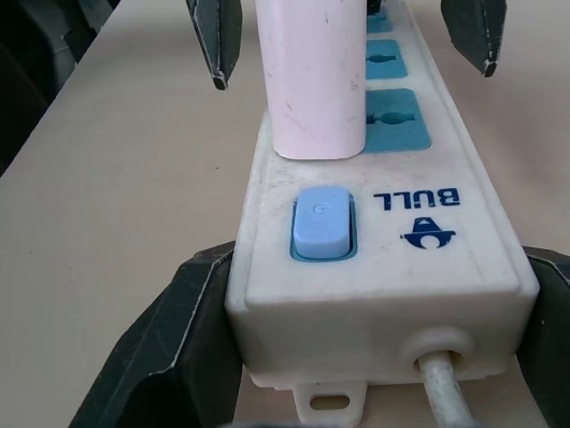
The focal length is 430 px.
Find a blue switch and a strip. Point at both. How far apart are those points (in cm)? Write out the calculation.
Blue switch: at (321, 222), depth ≈ 8.0 cm
Strip: at (375, 246), depth ≈ 7.9 cm
Difference in the image plane ≈ 1.1 cm
Depth difference = 8.0 - 7.9 = 0.1 cm
Total distance = √(difference in the image plane² + depth difference²) = √(1.1² + 0.1²) = 1.1 cm
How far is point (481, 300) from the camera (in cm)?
7.2
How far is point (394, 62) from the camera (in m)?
0.14
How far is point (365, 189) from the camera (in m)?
0.09
